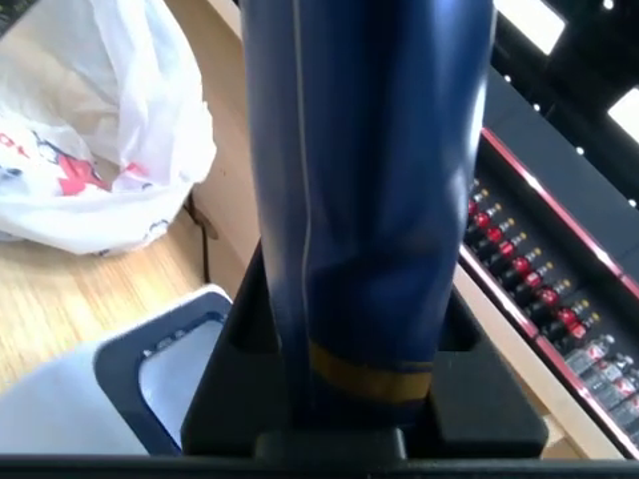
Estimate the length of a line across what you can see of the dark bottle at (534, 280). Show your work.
True size ≈ 20.7 cm
Edges: (516, 301), (550, 264)
Size in the image = √((550 − 516)² + (301 − 264)²) = 50 px
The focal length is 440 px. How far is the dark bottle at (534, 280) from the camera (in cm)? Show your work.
Depth = focal length × true size / size in the image = 440 × 20.7 / 50 = 182.2 cm
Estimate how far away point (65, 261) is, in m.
0.240
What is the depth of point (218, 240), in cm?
49.2
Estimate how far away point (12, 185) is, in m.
0.182
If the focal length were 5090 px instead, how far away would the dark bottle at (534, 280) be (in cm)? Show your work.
Depth = focal length × true size / size in the image = 5090 × 20.7 / 50 = 2107.3 cm
